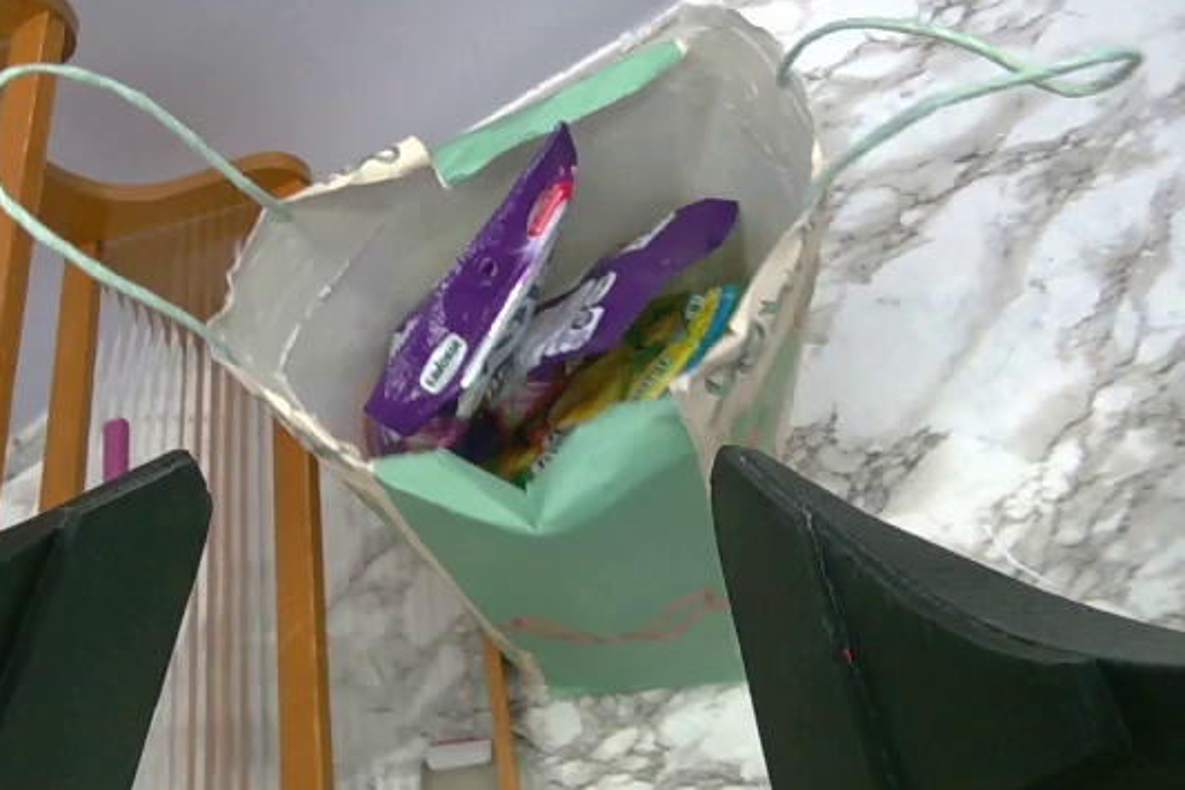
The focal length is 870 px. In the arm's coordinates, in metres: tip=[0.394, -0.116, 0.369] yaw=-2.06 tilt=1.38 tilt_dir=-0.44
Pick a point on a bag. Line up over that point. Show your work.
Bag: pixel (588, 570)
Where the gripper would land: (668, 704)
Gap right in the image ~ -0.004 m
Gap up in the image ~ 0.020 m
Image right, in the arm's axes = (cos(yaw), sin(yaw)) = (cos(-2.06), sin(-2.06)) = (-0.470, -0.883)
Image up, in the arm's axes = (-sin(yaw), cos(yaw)) = (0.883, -0.470)
Move = gap right * image right + gap up * image up = -0.004 * (-0.470, -0.883) + 0.020 * (0.883, -0.470) = (0.020, -0.006) m
Target = tip + move = (0.394, -0.116) + (0.020, -0.006) = (0.414, -0.122) m
Length of the move = sqrt(0.020**2 + (-0.006)**2) = 0.021 m
Lined up to begin with (within 0.02 m)? 0.021 >= 0.02, so no
